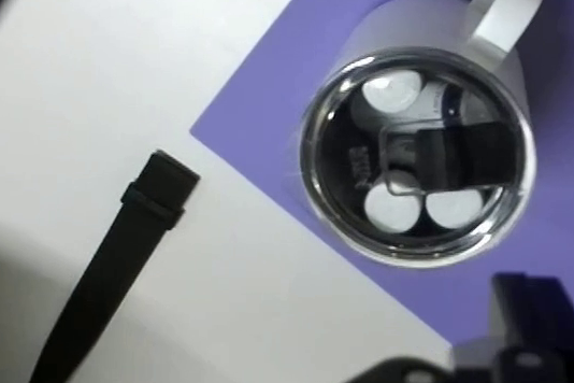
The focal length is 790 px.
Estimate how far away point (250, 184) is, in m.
0.40
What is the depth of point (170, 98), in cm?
38.5
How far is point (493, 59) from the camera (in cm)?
27.7
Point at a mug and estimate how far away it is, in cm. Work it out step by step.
Location: (419, 117)
Opposite edges: (308, 107), (529, 118)
Apparent size = √((529 - 308)² + (118 - 107)²) = 221 px
Real size ≈ 7.7 cm
Distance from the camera = focal length × real size / apparent size = 790 × 7.7 / 221 = 27.5 cm
